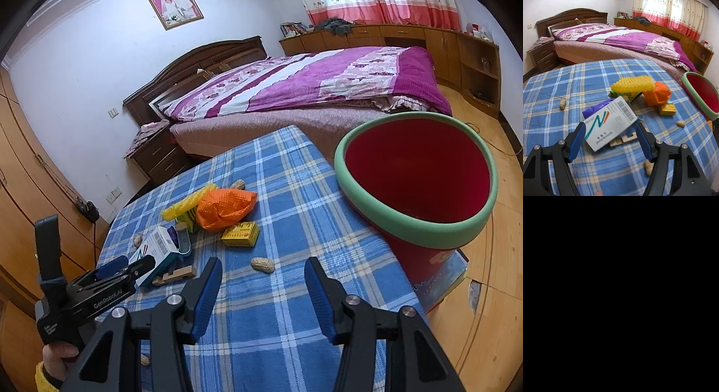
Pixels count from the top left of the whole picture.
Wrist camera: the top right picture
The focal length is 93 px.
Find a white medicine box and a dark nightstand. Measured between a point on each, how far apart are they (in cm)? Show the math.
White medicine box: pixel (611, 122), depth ≈ 13.8 cm
Dark nightstand: pixel (542, 55), depth ≈ 103.4 cm
Gap in the image plane ≈ 132.4 cm
Depth gap = 103.4 - 13.8 = 89.6 cm
Distance = √(gap in the image plane² + depth gap²) = √(132.4² + 89.6²) = 159.9 cm
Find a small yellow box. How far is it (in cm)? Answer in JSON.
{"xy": [667, 109], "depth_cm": 17.8}
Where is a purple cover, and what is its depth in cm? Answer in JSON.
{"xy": [627, 39], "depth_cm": 74.0}
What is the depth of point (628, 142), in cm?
14.8
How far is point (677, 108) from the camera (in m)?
0.201
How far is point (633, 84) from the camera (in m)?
0.167
